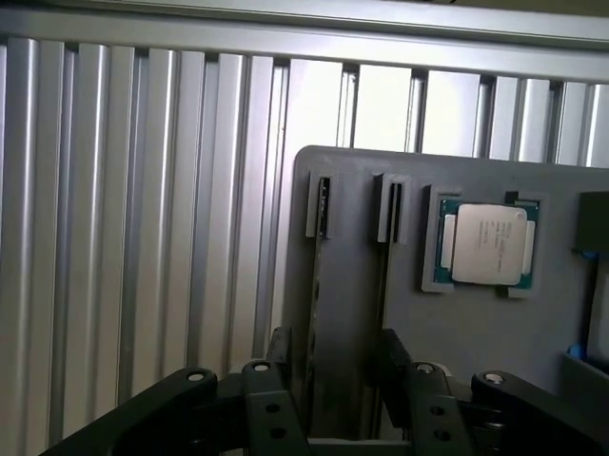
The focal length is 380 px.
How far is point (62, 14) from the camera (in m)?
0.211
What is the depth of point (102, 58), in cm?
21.2
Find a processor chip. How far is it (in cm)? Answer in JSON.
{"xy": [489, 256], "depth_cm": 19.7}
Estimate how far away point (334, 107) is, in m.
0.215
